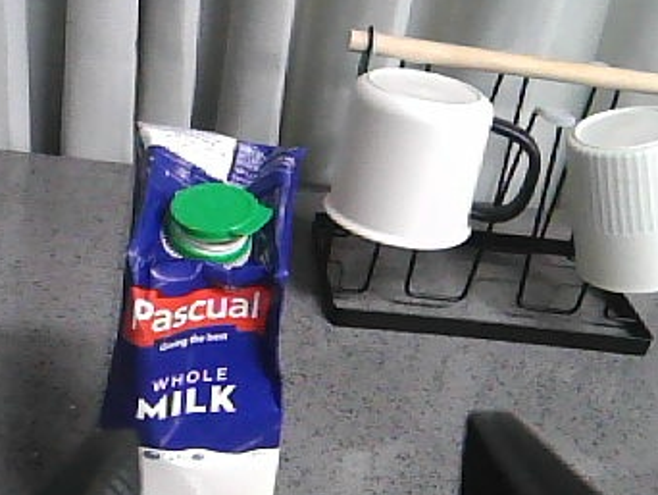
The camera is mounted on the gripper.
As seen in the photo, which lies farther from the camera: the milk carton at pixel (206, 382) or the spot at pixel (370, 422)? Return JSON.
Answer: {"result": "spot at pixel (370, 422)"}
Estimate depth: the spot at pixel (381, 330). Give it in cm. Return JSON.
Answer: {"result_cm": 62.6}
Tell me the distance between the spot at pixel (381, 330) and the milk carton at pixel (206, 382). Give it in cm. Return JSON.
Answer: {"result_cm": 29.8}
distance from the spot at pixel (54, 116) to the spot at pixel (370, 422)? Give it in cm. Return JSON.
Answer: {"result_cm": 39.0}
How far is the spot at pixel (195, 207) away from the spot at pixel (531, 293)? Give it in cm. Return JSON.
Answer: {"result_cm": 41.9}
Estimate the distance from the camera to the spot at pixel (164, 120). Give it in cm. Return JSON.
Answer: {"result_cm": 75.7}
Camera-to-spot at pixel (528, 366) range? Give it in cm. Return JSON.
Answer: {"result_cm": 62.2}
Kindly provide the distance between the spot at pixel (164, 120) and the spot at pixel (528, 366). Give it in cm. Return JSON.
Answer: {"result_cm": 34.7}
